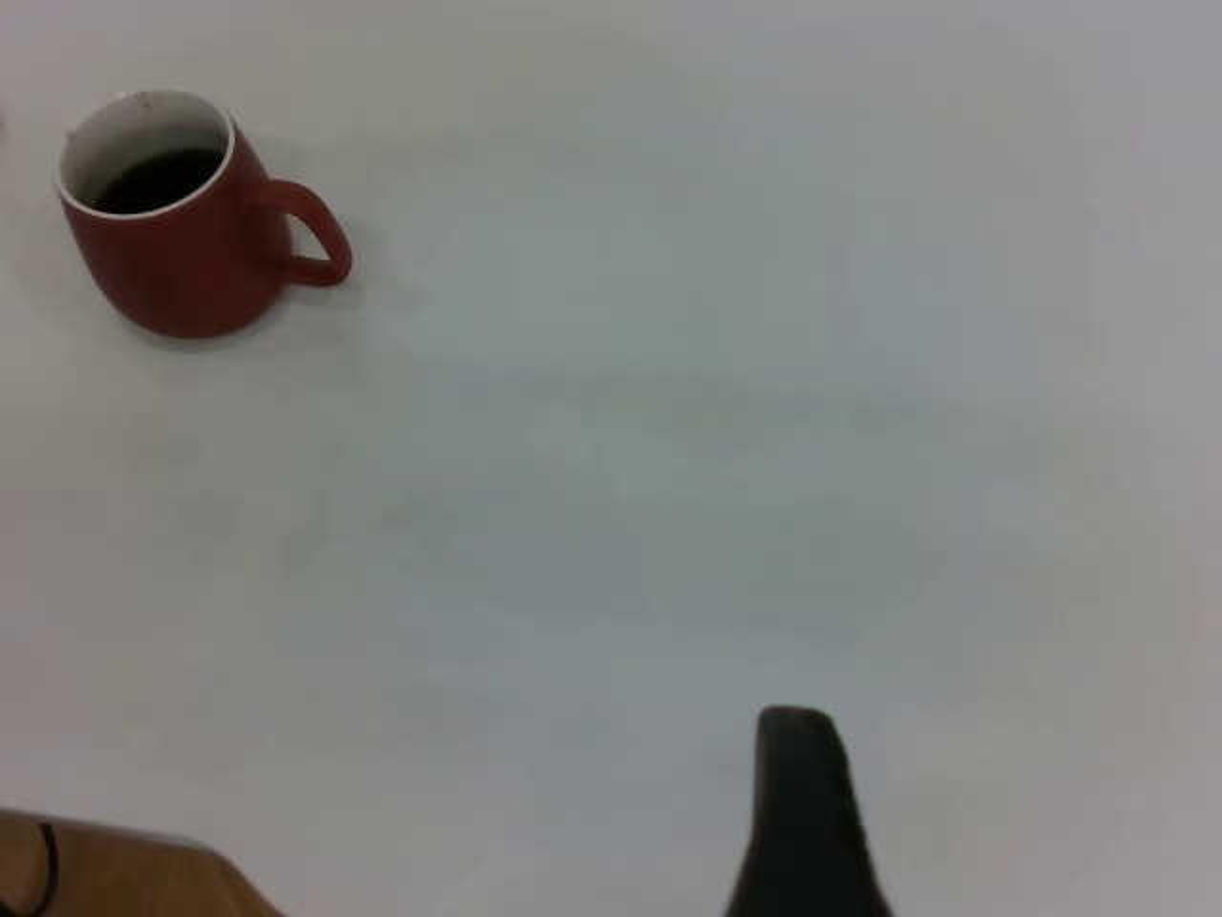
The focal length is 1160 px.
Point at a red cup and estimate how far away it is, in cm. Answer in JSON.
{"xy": [197, 266], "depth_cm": 54.6}
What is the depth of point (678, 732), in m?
0.487
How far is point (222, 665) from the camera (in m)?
0.505
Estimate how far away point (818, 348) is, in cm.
58.4
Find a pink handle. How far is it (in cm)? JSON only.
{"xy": [294, 199], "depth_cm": 54.4}
